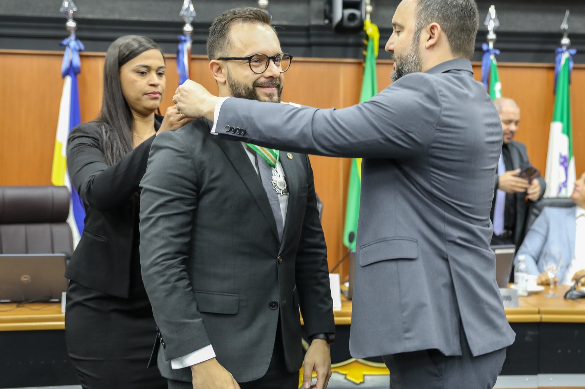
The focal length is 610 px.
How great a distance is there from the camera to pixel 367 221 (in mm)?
1424

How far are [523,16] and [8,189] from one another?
4.73 m

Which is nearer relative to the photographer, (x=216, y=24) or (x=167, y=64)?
(x=216, y=24)

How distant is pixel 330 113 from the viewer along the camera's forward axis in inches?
53.6

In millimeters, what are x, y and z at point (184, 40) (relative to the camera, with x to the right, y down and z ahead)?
(-884, -1258, 5021)

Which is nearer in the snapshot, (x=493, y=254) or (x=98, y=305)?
(x=493, y=254)

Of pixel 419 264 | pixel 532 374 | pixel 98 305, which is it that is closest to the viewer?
pixel 419 264

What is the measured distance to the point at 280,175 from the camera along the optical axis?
154 centimetres

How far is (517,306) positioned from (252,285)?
164 cm

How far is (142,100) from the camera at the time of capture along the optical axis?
79.5 inches

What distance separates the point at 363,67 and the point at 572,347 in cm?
333

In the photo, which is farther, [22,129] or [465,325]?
[22,129]

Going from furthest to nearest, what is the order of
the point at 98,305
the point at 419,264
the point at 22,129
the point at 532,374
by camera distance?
the point at 22,129 > the point at 532,374 > the point at 98,305 > the point at 419,264

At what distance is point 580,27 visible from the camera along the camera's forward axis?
585 cm

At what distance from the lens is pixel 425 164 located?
4.51 ft

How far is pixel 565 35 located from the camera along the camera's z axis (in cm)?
550

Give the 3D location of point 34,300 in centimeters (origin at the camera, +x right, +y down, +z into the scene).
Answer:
(-114, 47, 272)

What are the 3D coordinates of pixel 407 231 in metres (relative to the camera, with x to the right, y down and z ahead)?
(0.26, 0.08, 1.37)

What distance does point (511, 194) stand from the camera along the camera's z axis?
4.50 meters

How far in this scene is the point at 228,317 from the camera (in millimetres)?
1415

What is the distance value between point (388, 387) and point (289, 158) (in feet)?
4.35

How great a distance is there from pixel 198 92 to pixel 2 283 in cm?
174

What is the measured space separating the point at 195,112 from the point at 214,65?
0.18 metres
